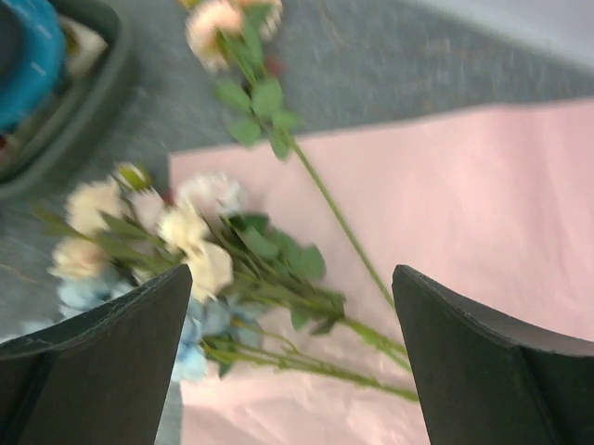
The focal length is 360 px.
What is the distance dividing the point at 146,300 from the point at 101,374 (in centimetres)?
2.7

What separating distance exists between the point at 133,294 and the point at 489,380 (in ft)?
0.318

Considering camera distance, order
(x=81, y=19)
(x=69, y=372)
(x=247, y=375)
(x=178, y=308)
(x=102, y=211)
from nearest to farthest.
(x=69, y=372) → (x=178, y=308) → (x=102, y=211) → (x=247, y=375) → (x=81, y=19)

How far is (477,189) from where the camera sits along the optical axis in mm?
392

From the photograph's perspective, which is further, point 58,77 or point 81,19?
point 81,19

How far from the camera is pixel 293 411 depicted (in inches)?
13.19

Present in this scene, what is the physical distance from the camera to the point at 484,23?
453 mm

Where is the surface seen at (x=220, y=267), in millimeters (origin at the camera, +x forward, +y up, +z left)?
(290, -35, 60)

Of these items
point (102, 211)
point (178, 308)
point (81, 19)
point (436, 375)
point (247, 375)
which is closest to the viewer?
point (436, 375)

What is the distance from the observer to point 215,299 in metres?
0.317

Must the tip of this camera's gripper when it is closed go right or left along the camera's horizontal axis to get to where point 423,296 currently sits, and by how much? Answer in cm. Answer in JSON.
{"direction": "right", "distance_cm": 4.2}

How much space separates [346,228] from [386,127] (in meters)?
0.131

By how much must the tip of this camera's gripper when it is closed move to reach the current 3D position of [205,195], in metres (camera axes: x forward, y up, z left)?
(0.182, 0.047, 0.080)

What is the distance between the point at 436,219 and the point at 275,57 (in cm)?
27.3

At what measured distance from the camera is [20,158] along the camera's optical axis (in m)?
0.383

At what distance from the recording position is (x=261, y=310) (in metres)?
0.348

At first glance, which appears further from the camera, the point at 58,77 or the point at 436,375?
the point at 58,77

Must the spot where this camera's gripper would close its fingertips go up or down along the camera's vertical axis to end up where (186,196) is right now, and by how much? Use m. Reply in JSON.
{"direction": "up", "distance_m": 0.046}

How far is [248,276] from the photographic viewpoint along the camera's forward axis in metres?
0.309

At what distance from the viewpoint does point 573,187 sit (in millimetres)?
390

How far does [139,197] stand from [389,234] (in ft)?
0.812

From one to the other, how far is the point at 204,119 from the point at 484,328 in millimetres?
400

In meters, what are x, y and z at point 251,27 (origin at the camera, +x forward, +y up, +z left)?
(0.400, 0.218, 0.049)

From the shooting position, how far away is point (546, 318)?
354 mm

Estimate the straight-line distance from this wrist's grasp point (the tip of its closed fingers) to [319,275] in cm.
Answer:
22.0

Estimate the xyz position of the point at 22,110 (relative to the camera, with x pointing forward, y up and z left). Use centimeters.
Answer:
(37.4, 11.8, 28.4)
